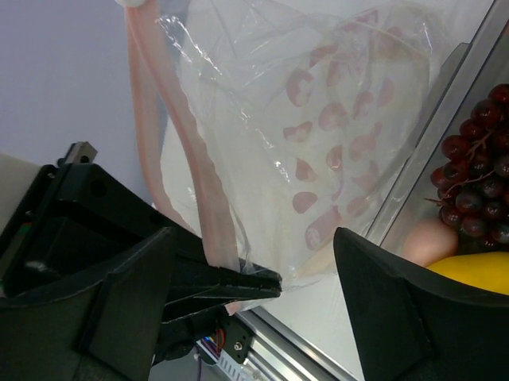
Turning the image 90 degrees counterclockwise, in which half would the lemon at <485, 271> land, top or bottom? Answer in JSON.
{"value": "top"}
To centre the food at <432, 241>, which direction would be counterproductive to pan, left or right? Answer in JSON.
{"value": "left"}
